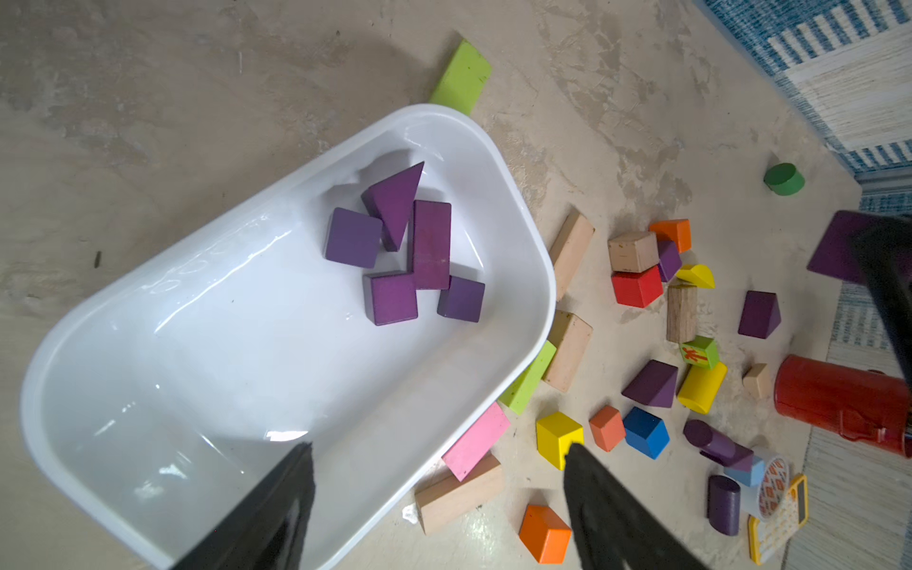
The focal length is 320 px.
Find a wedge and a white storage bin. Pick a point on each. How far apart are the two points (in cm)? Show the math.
Wedge: pixel (651, 385), depth ~ 33.1 cm
White storage bin: pixel (222, 355), depth ~ 19.3 cm
Gap in the image plane ~ 35.7 cm
Depth gap = 33.1 - 19.3 = 13.8 cm
Total distance = sqrt(gap in the image plane**2 + depth gap**2) = sqrt(35.7**2 + 13.8**2) = 38.3 cm
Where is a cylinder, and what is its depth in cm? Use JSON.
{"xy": [723, 504], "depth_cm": 40.5}
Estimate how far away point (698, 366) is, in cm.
37.5
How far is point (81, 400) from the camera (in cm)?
12.7
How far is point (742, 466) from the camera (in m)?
0.399
